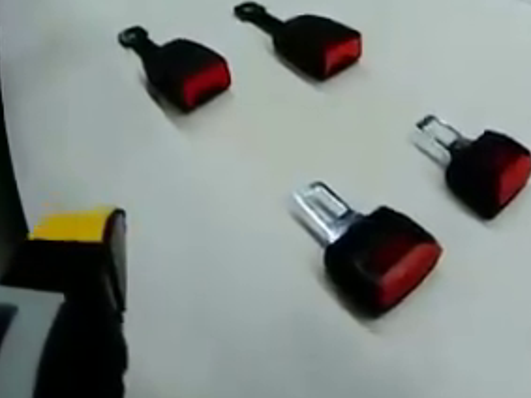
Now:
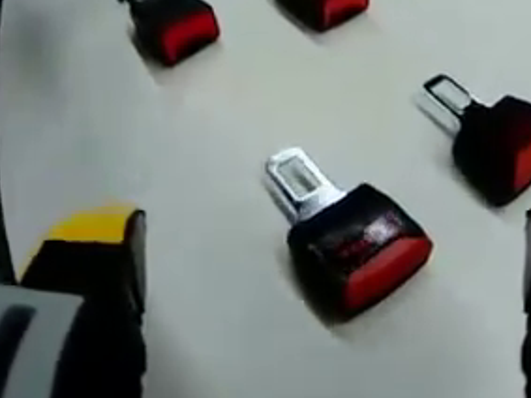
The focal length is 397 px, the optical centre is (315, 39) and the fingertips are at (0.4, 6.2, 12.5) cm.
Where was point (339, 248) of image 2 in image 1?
[369, 258]
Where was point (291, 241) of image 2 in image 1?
[326, 257]
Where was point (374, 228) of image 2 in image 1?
[396, 240]
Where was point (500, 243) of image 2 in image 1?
[492, 250]
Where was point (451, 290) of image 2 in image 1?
[457, 290]
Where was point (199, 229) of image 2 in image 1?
[237, 253]
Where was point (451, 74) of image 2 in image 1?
[438, 114]
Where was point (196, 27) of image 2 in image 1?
[211, 77]
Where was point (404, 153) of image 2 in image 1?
[404, 181]
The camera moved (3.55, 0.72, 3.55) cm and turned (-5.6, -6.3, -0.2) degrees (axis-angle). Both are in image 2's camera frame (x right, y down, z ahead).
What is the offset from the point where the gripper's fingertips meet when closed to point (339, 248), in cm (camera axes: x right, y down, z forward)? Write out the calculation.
Match in image 1: (369, 258)
Lens distortion: too large to triangulate
Depth ≈ 13.6 cm
Right of the camera ≈ 0.9 cm
Down from the camera ≈ 7.9 cm
From the fingertips = (right, down, depth) - fingertips = (0.9, 7.9, 13.6) - (0.4, 6.2, 12.5) = (0.5, 1.7, 1.1) cm
If I closed now, would that point be between the fingertips? maybe
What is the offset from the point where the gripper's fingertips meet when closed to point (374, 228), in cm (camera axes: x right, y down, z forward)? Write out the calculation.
Match in image 1: (396, 240)
Lens distortion: too large to triangulate
Depth ≈ 14.2 cm
Right of the camera ≈ 2.3 cm
Down from the camera ≈ 7.4 cm
From the fingertips = (right, down, depth) - fingertips = (2.3, 7.4, 14.2) - (0.4, 6.2, 12.5) = (1.9, 1.2, 1.7) cm
If I closed now, would that point be between the fingertips? no
